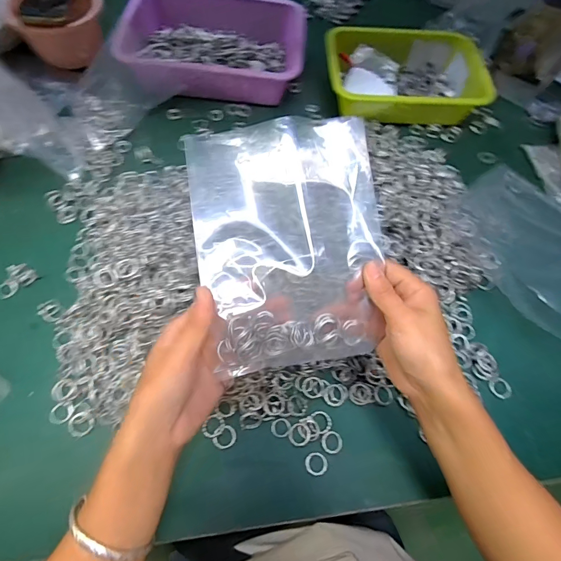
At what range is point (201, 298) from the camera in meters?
0.249

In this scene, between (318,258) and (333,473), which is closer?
(333,473)

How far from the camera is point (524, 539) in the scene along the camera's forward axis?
0.923ft

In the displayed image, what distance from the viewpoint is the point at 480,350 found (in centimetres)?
45.9

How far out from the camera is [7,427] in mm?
421

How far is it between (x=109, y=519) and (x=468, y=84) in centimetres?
78.2

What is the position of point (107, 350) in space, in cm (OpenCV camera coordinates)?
(-20.2, 8.2, 42.7)

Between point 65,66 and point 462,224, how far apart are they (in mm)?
728

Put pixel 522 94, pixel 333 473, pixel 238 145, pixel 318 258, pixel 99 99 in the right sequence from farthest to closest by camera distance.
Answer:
pixel 522 94 > pixel 99 99 > pixel 318 258 > pixel 333 473 > pixel 238 145

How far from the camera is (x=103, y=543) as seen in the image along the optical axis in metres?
0.246

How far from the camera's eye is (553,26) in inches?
26.74

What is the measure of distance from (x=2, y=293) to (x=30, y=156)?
204 mm

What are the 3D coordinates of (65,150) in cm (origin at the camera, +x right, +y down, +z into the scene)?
(-32.8, -19.8, 55.8)

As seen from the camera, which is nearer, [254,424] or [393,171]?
[254,424]

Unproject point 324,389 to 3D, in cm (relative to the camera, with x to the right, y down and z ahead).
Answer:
(5.2, 12.8, 43.0)

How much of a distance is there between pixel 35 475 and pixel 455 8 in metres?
1.208

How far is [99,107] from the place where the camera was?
1.880 ft

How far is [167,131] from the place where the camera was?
0.607m

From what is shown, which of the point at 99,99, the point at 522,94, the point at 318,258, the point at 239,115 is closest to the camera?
the point at 318,258

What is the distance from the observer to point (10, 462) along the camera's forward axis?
17.26 inches

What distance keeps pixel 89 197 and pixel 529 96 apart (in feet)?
2.622

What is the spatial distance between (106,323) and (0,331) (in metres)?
0.129

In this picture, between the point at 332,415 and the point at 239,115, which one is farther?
the point at 239,115
